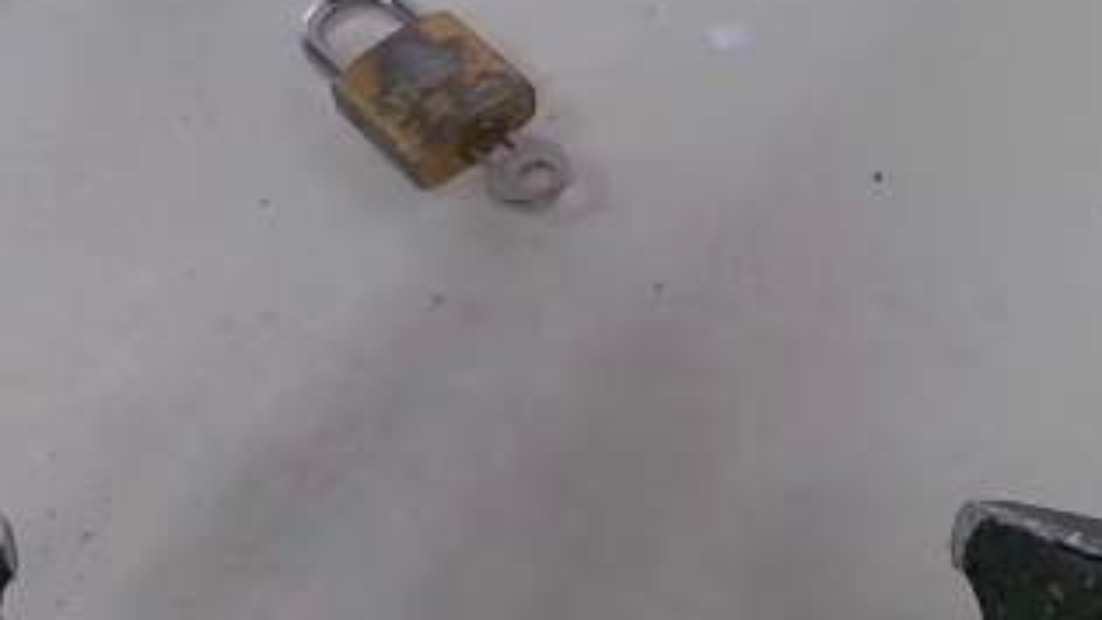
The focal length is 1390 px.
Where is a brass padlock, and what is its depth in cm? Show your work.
Location: (435, 96)
Endpoints: (383, 153), (490, 46)
Span in the image = √((490 - 383)² + (153 - 46)²) = 151 px
Real span ≈ 2.2 cm
Distance from the camera = focal length × real span / span in the image = 1390 × 2.2 / 151 = 20.3 cm
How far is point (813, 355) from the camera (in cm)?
17.9
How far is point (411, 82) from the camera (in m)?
0.20
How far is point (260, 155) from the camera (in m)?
0.20
